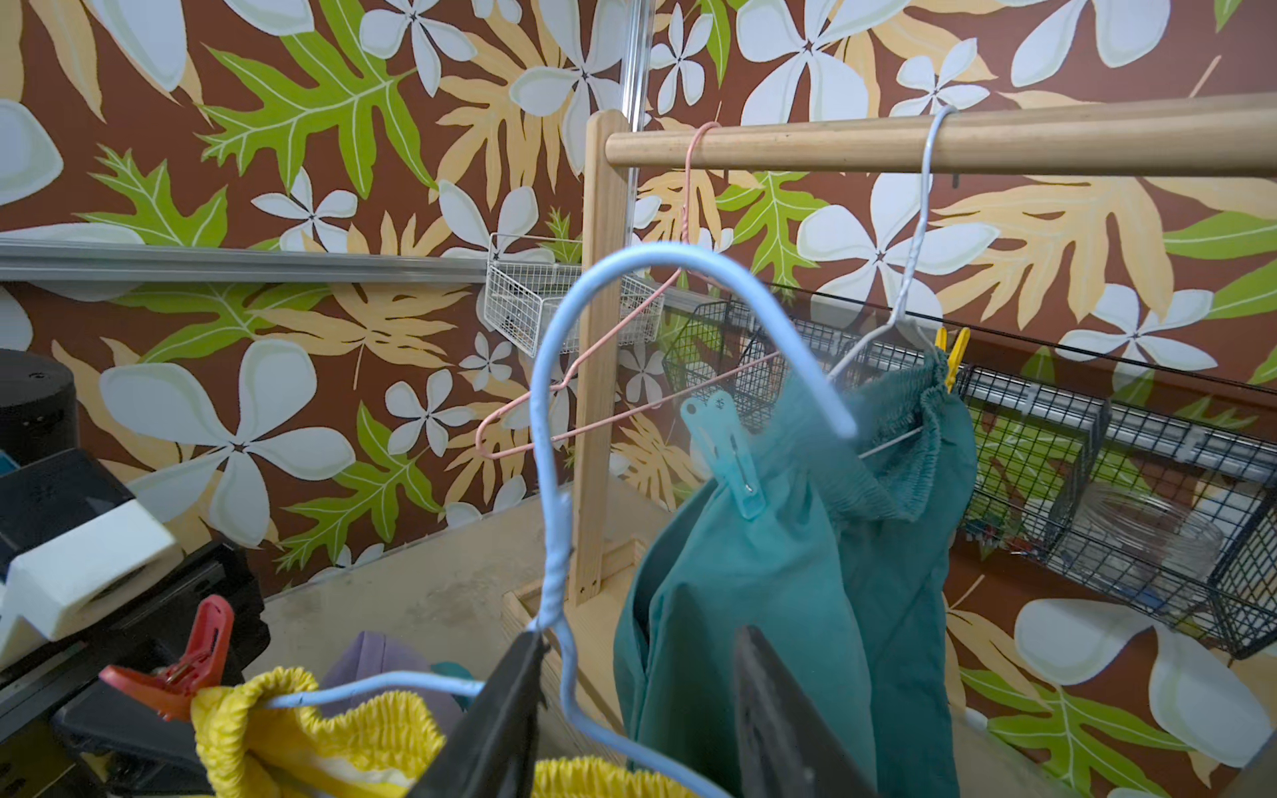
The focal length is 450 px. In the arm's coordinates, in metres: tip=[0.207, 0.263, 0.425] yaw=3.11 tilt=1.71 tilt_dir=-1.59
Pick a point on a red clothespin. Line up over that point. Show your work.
Red clothespin: at (166, 691)
Going straight down, the gripper lands at: (638, 653)
Offset right in the picture ≈ -0.167 m
Offset up in the picture ≈ 0.050 m (as if seen from straight overhead; perspective puts the point's pixel below the landing spot)
Picture right, in the arm's axes = (cos(yaw), sin(yaw)) = (cos(3.11), sin(3.11)) = (-1.000, 0.032)
Picture up, in the arm's axes = (-sin(yaw), cos(yaw)) = (-0.032, -1.000)
Move = offset right × picture right + offset up × picture up = -0.167 × (-1.000, 0.032) + 0.050 × (-0.032, -1.000) = (0.165, -0.055) m
Target = tip + move = (0.207, 0.263) + (0.165, -0.055) = (0.372, 0.208) m
Length of the move = √(0.165² + (-0.055)²) = 0.174 m
Already lined up (within 0.02 m)? 0.174 ≥ 0.02, so no
